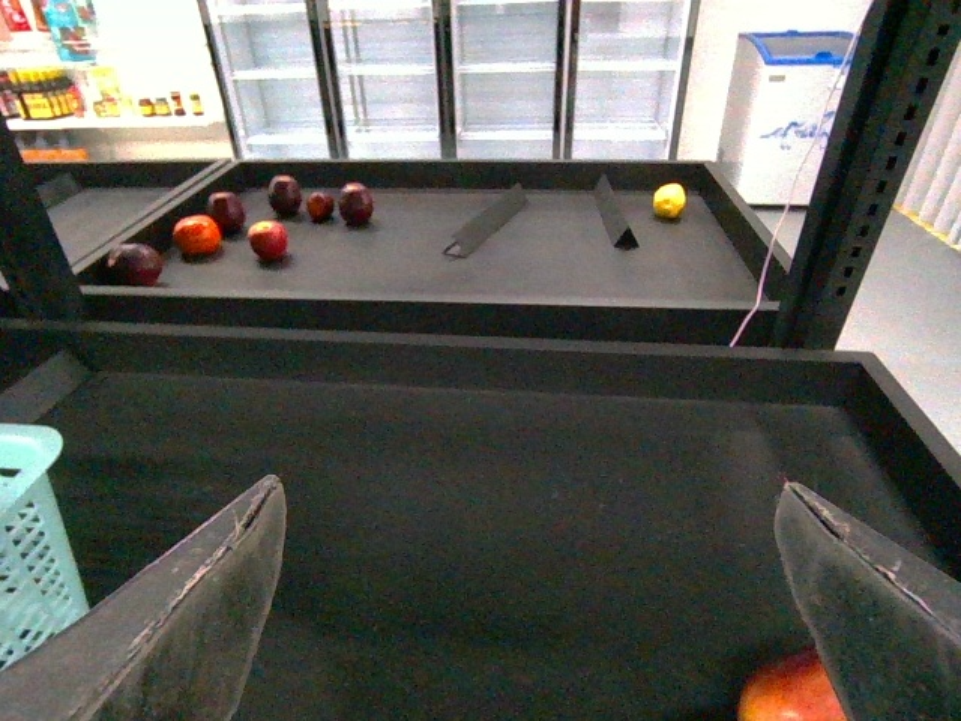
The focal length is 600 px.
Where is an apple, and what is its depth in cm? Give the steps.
Pixel: (268, 236)
Edges: (268, 221), (268, 260)
Size in pixels = 260 - 221 = 39 px
True size: about 7.3 cm
Depth = focal length * true size / size in pixels = 600 * 7.3 / 39 = 112.3 cm
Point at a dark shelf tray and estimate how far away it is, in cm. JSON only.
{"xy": [532, 521], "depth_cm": 60.2}
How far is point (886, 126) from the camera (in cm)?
58.7
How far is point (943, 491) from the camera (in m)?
0.566
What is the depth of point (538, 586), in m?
0.542
